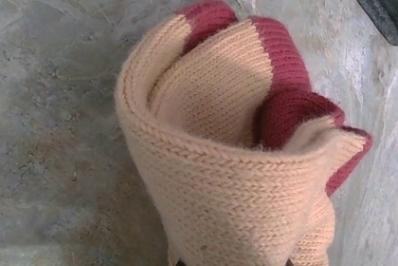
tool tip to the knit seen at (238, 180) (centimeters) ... 4.3
